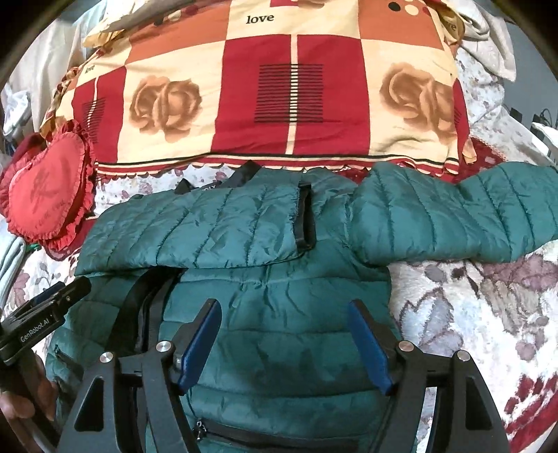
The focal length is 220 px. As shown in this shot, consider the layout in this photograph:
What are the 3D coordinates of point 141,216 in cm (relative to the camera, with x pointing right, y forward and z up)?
(-19.9, 26.0, 4.3)

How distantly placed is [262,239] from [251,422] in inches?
6.12

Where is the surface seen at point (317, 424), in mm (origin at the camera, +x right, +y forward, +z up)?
(23, 102, -113)

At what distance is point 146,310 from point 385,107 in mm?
458

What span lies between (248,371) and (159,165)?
1.351ft

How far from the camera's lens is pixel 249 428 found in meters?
0.105

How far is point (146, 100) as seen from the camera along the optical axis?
0.326m

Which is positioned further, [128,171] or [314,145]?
[128,171]

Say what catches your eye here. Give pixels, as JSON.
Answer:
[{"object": "floral bedspread", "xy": [470, 313]}]

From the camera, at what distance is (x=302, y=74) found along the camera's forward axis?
29.9 centimetres

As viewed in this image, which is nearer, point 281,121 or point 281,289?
point 281,289

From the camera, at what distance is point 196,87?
1.035ft

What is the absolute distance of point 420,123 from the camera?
0.285 metres

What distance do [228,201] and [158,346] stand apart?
215 mm

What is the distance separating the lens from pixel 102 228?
0.890 ft

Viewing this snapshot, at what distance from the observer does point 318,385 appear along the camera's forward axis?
0.120 metres

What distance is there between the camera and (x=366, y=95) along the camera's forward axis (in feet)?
0.969

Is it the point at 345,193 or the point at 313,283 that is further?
the point at 345,193
